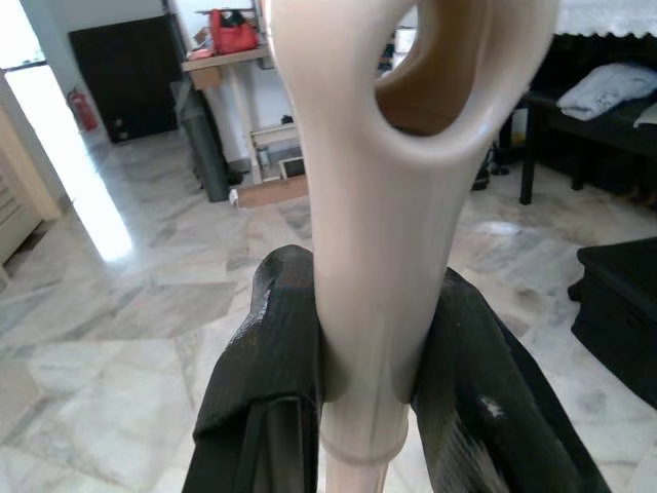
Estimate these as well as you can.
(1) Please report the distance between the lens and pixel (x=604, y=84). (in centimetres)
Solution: 122.2 centimetres.
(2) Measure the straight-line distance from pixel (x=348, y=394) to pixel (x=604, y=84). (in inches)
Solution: 58.3 inches.
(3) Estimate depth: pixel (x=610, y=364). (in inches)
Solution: 37.3 inches.
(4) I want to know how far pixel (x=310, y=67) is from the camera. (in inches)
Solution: 2.5 inches.
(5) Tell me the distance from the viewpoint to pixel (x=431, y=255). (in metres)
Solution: 0.062 metres.
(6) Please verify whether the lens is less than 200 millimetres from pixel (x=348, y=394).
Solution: Yes.
